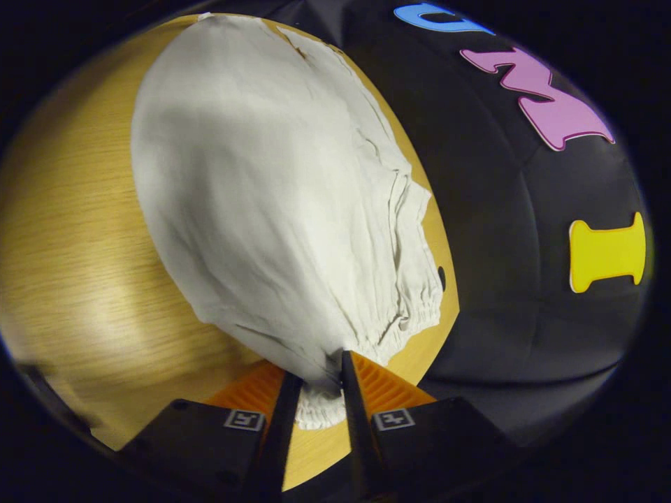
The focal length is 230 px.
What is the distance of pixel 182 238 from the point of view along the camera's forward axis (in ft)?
0.331

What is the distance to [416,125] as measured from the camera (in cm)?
47.0

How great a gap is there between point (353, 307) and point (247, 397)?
11.8 centimetres

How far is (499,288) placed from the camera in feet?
1.332

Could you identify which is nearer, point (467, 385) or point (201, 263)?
point (201, 263)

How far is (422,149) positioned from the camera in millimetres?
490

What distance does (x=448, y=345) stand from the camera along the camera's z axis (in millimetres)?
509

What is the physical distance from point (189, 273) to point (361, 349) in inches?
5.97

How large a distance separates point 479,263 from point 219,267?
52.5 cm

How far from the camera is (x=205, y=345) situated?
10.0 cm

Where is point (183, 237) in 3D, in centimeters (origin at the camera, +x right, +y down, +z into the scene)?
(-8.2, -0.9, 10.1)

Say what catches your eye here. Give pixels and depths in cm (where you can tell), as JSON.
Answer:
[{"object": "table", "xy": [56, 251]}, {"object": "trousers", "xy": [260, 195]}, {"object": "gathered waist", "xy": [399, 307], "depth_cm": 23.0}]

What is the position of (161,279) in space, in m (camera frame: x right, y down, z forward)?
(-0.091, 0.016, 0.091)

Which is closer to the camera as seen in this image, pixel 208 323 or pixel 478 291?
pixel 208 323

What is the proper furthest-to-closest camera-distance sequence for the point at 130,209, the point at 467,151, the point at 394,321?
1. the point at 467,151
2. the point at 394,321
3. the point at 130,209

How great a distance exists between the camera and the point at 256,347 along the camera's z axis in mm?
114

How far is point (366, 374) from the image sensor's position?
0.347 feet
